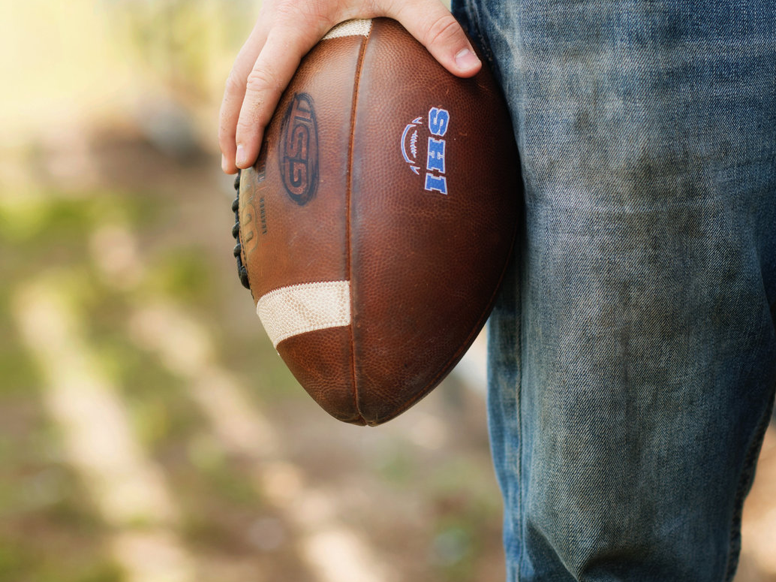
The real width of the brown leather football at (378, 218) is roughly 0.171 metres.
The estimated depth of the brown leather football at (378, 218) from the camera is 1.127 metres.
